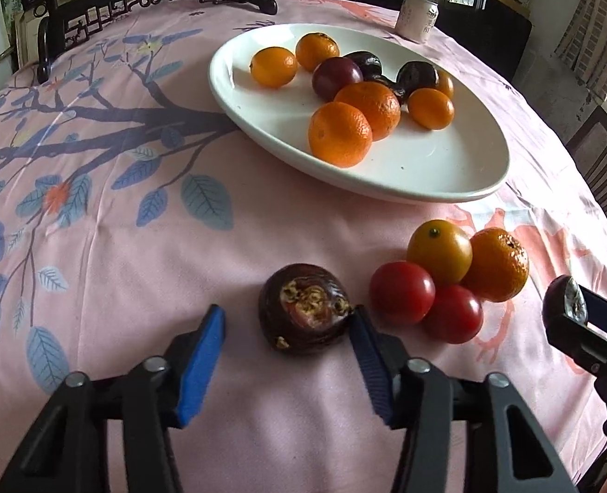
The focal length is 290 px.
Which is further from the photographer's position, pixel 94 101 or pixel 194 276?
pixel 94 101

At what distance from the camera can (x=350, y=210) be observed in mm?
164

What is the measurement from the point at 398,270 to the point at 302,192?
0.074m

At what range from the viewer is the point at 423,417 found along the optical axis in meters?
0.056

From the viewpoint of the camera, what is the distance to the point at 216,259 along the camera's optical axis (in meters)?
0.137

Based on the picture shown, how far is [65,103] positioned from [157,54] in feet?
0.384

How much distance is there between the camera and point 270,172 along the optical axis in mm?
169

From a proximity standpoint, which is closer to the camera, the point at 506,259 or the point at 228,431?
the point at 228,431

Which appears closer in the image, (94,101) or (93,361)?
(93,361)

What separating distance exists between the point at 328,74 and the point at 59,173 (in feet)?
0.700

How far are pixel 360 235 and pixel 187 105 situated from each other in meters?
0.164

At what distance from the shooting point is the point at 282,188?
0.165 m

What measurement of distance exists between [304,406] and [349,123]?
14.1 centimetres

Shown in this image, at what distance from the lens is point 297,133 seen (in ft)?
0.593

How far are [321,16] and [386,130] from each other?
0.372 meters

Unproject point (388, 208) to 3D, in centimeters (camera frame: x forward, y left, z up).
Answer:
(16.9, -5.2, 2.3)

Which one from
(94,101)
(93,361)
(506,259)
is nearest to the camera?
(93,361)

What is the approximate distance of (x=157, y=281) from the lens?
12.5cm

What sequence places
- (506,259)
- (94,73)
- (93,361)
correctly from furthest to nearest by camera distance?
(94,73) → (506,259) → (93,361)

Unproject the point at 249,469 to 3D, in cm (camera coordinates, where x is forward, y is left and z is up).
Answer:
(9.1, 2.1, -9.4)

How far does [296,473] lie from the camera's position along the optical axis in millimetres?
93

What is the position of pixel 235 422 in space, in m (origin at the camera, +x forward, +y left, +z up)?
(0.102, 0.027, -0.075)

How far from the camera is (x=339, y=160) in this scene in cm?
15.3
